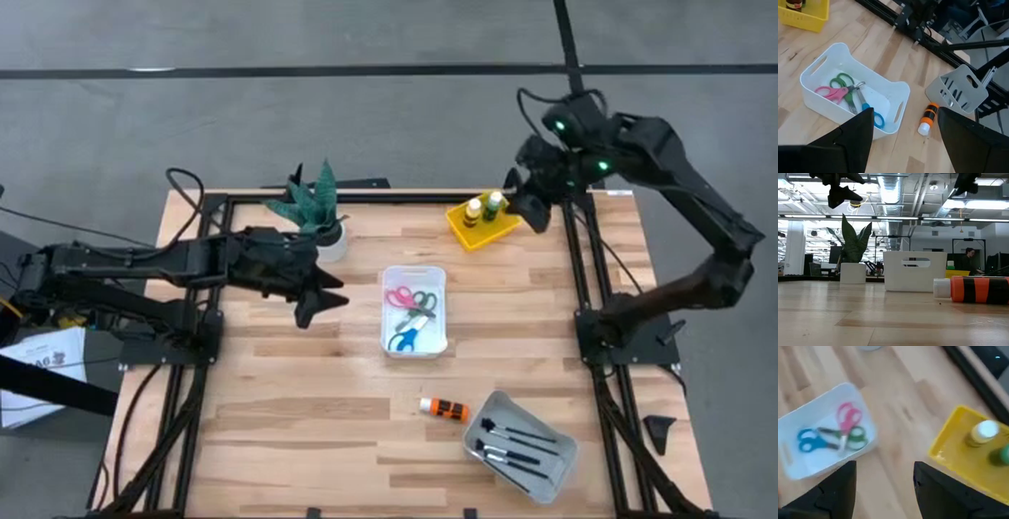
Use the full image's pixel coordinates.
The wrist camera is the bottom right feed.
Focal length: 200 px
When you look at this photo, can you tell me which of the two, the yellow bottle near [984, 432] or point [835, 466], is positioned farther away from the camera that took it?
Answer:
Point [835, 466].
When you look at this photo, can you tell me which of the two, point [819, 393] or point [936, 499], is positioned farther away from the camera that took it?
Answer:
Point [819, 393].
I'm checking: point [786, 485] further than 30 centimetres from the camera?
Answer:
Yes.
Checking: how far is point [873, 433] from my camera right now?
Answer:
44.8 centimetres.
